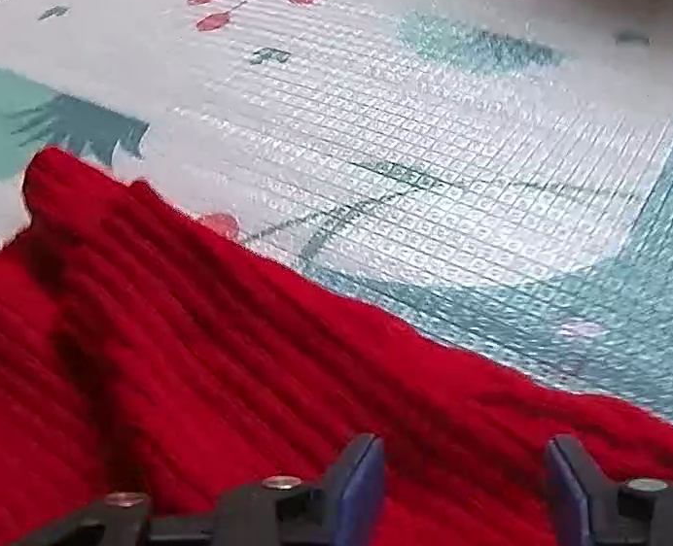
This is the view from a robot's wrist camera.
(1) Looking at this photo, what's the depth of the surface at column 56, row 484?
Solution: Its depth is about 22.1 centimetres.
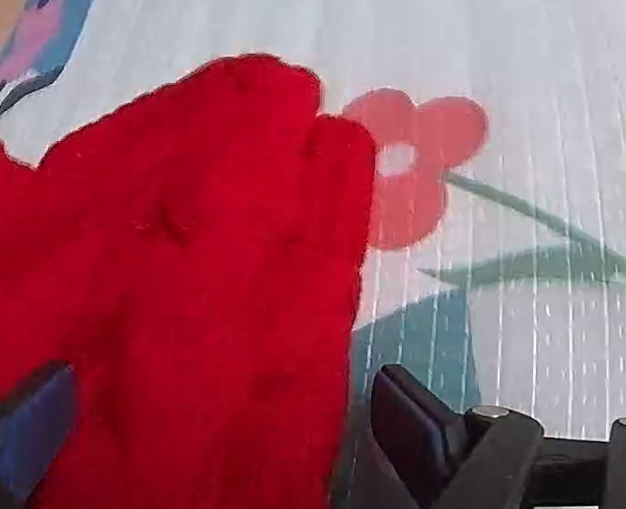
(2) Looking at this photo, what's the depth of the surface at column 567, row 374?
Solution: Its depth is about 14.6 centimetres.
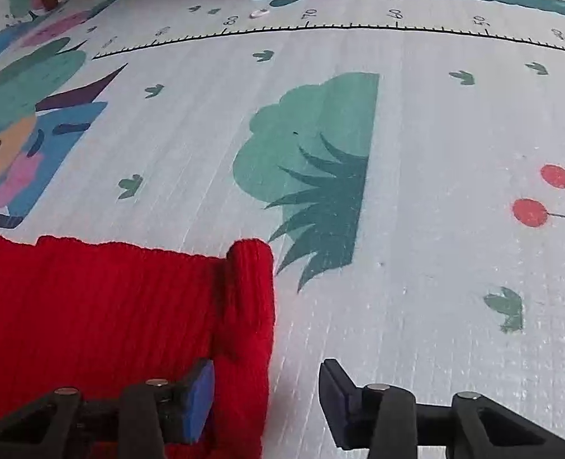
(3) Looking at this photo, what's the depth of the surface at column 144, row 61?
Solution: Its depth is about 44.8 centimetres.
